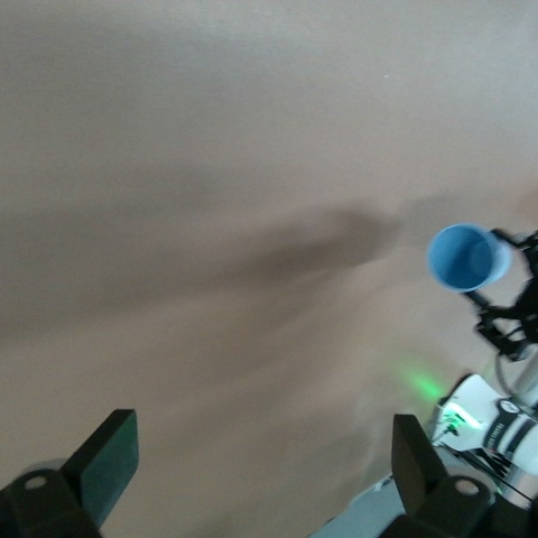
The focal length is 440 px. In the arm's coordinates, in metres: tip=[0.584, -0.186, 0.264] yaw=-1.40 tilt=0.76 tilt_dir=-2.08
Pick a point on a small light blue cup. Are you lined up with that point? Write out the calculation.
Small light blue cup: at (454, 266)
Where the gripper would land, going straight down: (82, 217)
Gap right in the picture ≈ 0.367 m
Gap up in the picture ≈ -0.122 m
Picture right, in the arm's axes = (cos(yaw), sin(yaw)) = (cos(-1.40), sin(-1.40)) = (0.170, -0.985)
Picture up, in the arm's axes = (-sin(yaw), cos(yaw)) = (0.985, 0.170)
Move = gap right × picture right + gap up × picture up = 0.367 × (0.170, -0.985) + (-0.122) × (0.985, 0.170) = (-0.058, -0.382) m
Goal = tip + move = (0.584, -0.186) + (-0.058, -0.382) = (0.526, -0.568) m
Distance to move = √((-0.058)² + (-0.382)²) = 0.386 m
Lined up (within 0.02 m)? 0.386 ≥ 0.02, so no
